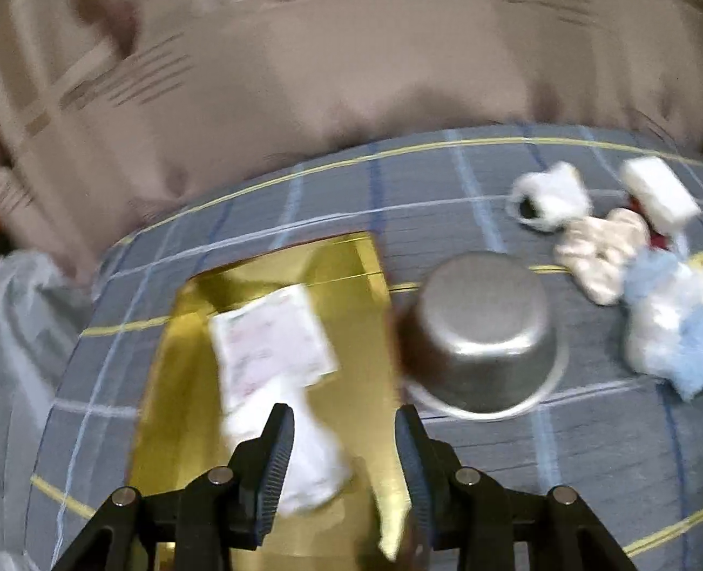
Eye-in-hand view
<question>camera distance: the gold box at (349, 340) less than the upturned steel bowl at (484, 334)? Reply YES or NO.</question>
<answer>NO.</answer>
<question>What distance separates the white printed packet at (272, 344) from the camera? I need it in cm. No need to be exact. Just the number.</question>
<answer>24</answer>
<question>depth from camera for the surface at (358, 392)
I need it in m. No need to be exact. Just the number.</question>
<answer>0.21</answer>
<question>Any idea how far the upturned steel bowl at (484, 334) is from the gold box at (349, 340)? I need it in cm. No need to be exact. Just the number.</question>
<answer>10</answer>
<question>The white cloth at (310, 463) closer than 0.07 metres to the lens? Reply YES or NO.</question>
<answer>NO.</answer>
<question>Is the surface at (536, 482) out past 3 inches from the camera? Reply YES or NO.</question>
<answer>YES.</answer>
